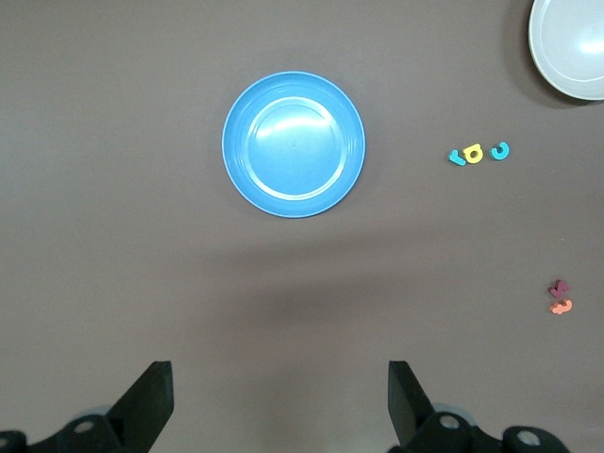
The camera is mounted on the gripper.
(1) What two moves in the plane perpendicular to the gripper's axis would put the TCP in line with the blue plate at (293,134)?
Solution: left: 0.7 centimeters; up: 16.7 centimeters
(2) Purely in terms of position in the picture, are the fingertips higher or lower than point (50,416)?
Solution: higher
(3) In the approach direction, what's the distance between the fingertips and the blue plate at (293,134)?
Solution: about 37.2 centimeters
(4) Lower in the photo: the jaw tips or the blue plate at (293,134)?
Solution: the jaw tips
